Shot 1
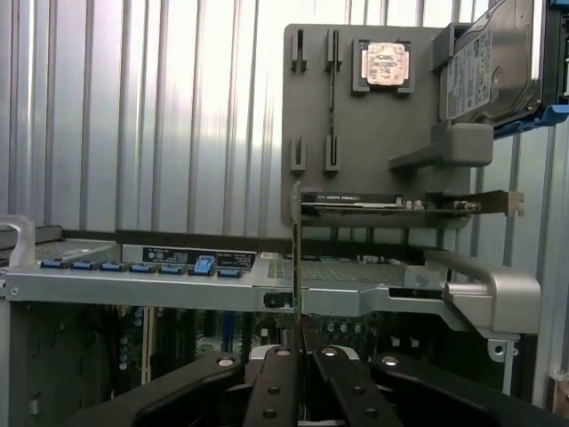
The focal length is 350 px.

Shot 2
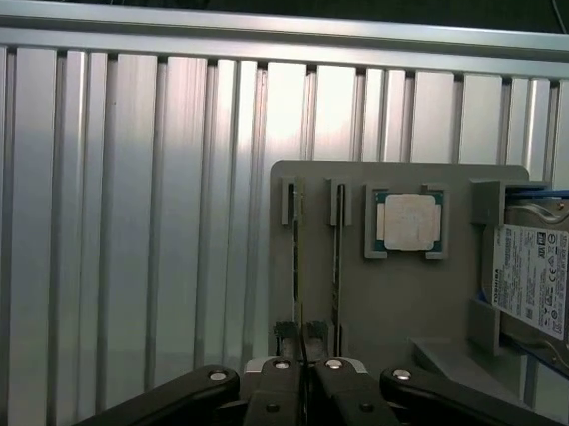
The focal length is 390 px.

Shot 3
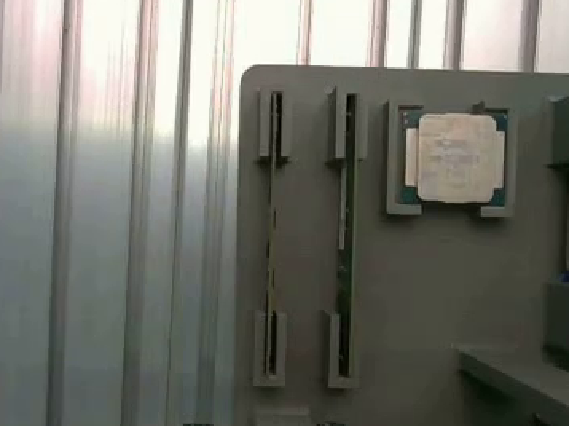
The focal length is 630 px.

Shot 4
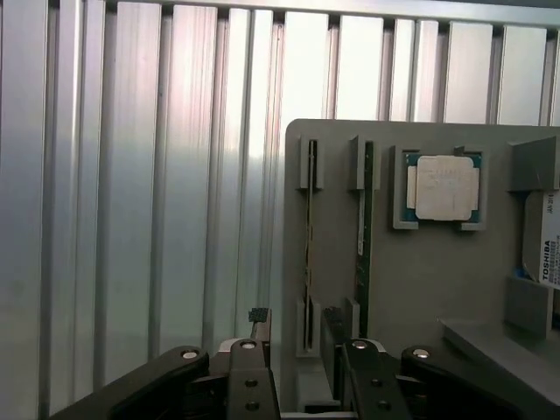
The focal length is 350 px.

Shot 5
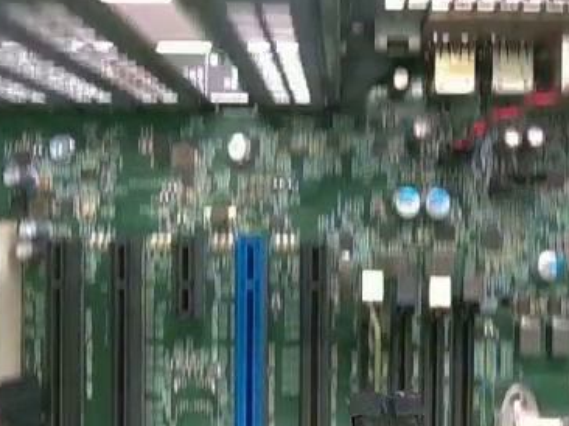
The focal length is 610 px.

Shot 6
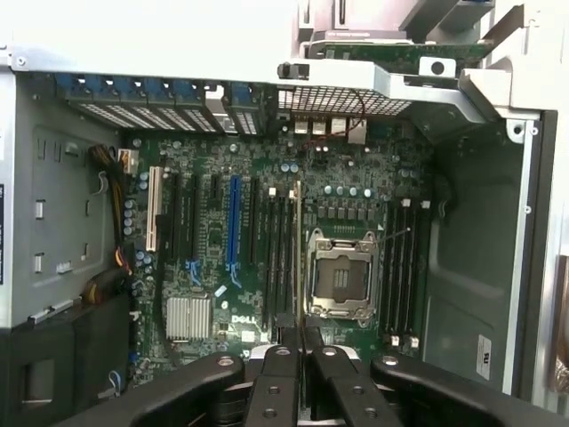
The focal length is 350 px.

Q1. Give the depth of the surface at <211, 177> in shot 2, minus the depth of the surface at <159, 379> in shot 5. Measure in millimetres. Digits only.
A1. 109

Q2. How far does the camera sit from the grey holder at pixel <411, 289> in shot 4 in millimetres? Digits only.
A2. 244

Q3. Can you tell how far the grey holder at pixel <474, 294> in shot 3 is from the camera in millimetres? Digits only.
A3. 329

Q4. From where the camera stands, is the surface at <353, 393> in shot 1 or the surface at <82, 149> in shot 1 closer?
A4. surface at <353, 393> in shot 1

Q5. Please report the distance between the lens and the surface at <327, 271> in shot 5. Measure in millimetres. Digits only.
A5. 199

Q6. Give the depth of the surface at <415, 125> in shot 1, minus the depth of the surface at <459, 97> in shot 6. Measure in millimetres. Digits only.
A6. 142

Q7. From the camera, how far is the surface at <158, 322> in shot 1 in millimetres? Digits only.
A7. 367

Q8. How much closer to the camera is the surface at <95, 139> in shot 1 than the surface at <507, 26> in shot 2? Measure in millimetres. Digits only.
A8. 759

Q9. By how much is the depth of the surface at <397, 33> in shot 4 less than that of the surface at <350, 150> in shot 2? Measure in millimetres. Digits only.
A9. 68

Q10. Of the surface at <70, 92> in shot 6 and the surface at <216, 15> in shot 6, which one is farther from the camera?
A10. surface at <216, 15> in shot 6

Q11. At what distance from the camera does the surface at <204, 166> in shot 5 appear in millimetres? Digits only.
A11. 207

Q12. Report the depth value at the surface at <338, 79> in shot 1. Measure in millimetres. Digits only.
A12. 371

